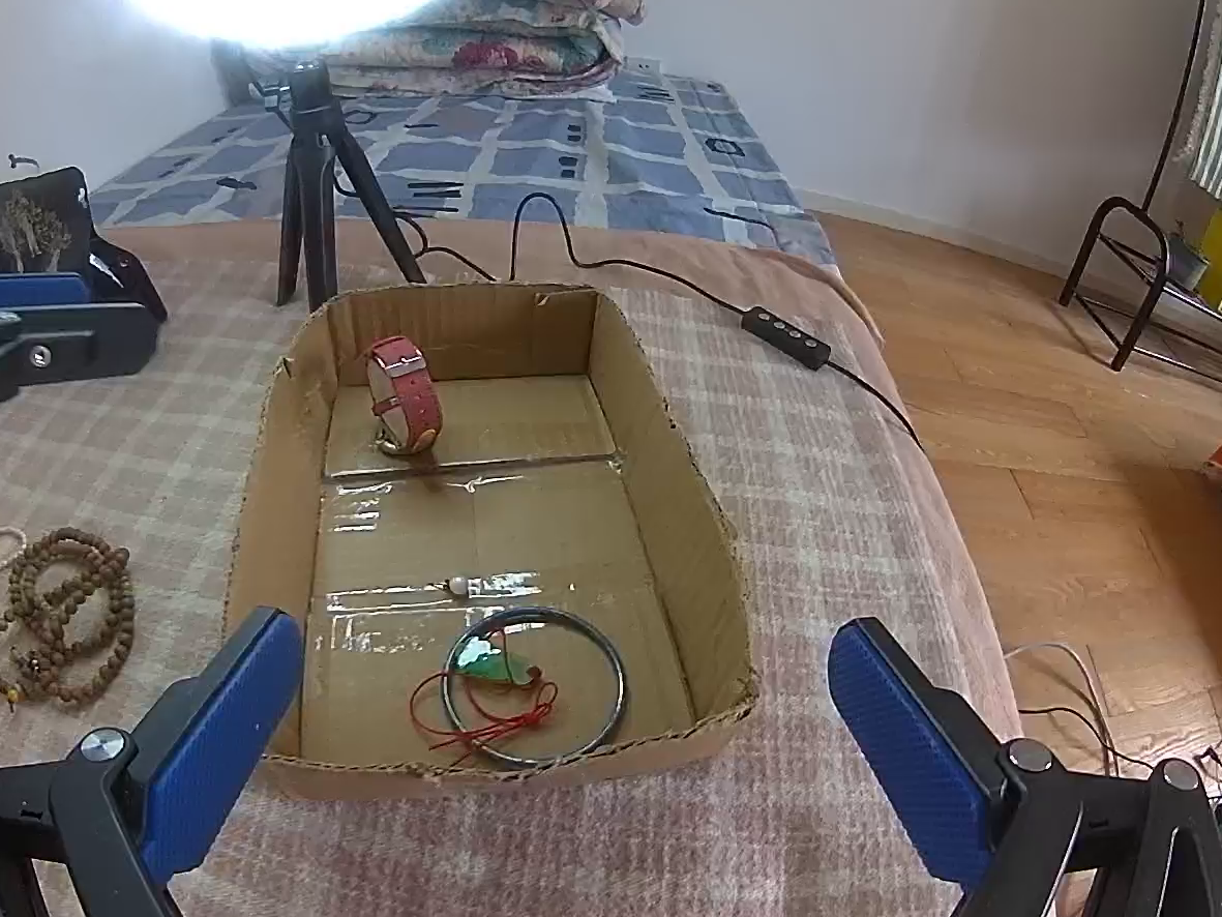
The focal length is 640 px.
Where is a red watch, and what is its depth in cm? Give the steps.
Position in the image: (406, 397)
Edge pixels: (396, 335), (412, 454)
Apparent span = sqrt((412 - 396)^2 + (454 - 335)^2) = 120 px
True span: about 5.8 cm
Depth = focal length * true span / apparent span = 640 * 5.8 / 120 = 30.9 cm
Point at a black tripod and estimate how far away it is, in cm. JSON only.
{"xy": [311, 196], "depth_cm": 33.6}
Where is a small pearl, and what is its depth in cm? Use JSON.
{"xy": [457, 587], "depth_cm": 27.0}
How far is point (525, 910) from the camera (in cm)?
17.4
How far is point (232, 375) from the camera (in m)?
0.379
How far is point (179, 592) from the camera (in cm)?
25.6
